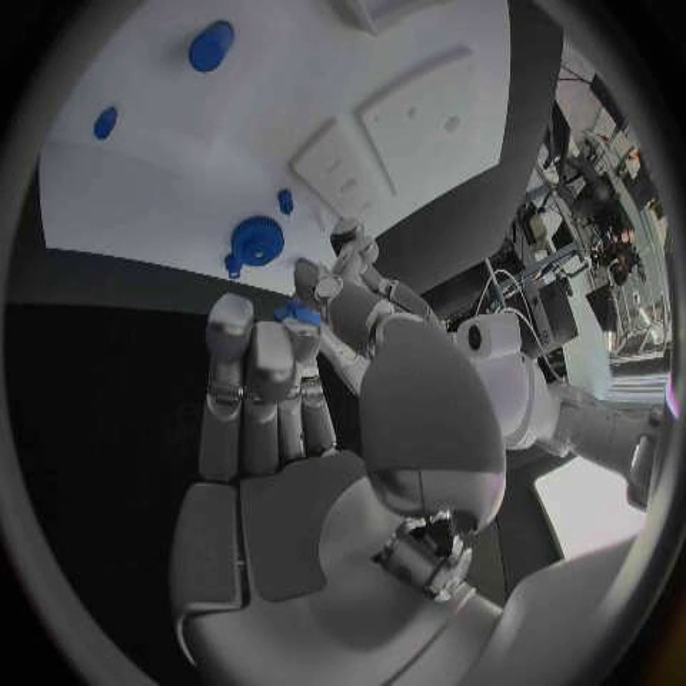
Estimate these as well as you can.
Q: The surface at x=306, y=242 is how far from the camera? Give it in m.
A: 0.239 m
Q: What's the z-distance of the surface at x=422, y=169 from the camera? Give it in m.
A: 0.175 m
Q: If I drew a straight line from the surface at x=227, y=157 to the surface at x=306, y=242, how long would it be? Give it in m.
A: 0.137 m
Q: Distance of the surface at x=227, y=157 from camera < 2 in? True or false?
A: false
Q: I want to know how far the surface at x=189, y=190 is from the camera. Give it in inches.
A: 4.6 in
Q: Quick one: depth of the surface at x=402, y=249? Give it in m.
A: 0.336 m
